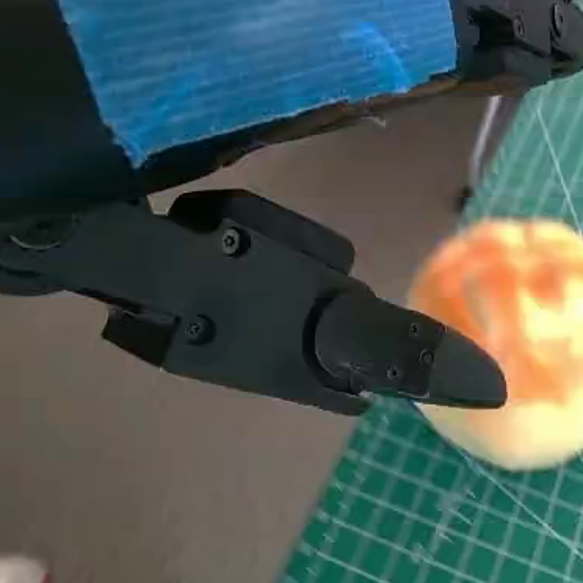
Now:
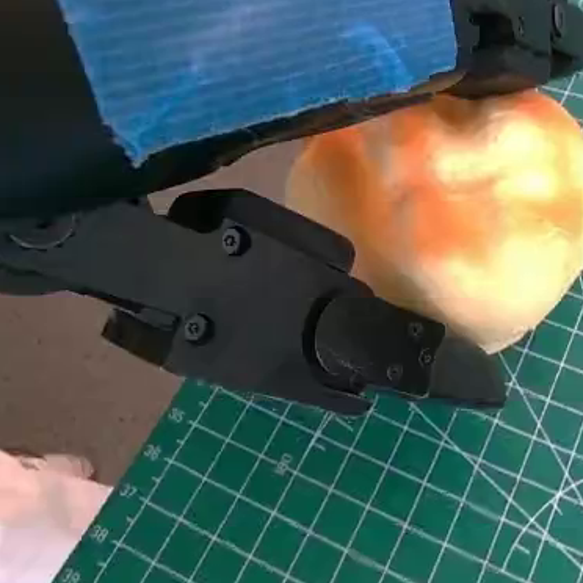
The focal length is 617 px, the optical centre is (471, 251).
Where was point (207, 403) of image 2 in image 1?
[347, 504]
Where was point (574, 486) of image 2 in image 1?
out of view
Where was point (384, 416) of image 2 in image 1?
[495, 510]
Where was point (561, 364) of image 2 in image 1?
out of view
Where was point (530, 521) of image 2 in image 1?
out of view
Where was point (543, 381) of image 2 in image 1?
out of view
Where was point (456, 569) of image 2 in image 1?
out of view
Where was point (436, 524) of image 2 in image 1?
out of view
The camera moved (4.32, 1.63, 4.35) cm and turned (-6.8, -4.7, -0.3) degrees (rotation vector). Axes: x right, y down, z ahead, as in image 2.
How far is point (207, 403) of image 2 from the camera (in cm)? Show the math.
Same point in image 1: (347, 504)
Lens distortion: small
With the camera's turn undone = (347, 504) rotated by (6.8, 4.7, 0.3) degrees = (402, 419)
Disparity in x = 402 - 207 = 195 px
Pixels from centre = 402 - 471 = -69 px
Depth = (focal length × move right - pixels from centre × move ahead) / disparity = (617 × 4.32 - (-69) × 4.35) / 195 = (2665.44 - (-300.15)) / 195 = 2965.59 / 195 = 15.2 cm
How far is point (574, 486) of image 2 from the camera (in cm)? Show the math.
Same point in image 1: out of view, so can't triangulate
Depth ≈ 13.6 cm
